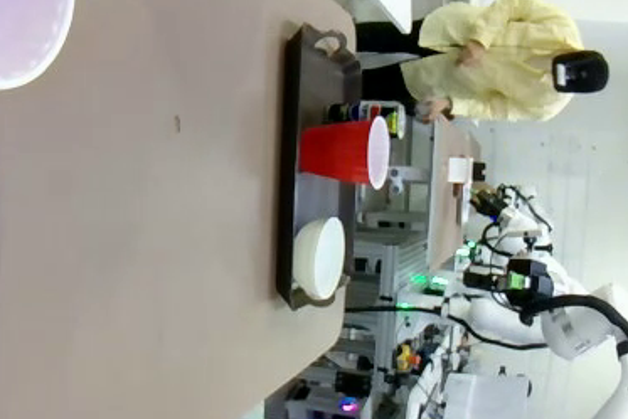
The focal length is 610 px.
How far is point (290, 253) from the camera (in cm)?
78.7
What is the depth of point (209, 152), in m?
0.631
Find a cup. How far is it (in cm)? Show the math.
Pixel: (349, 150)
Edges: (300, 152), (389, 152)
Size in pixels = 389 - 300 = 89 px
Real size ~ 12.7 cm
Distance = focal length * real size / size in pixels = 610 * 12.7 / 89 = 87.0 cm
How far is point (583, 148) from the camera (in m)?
4.157
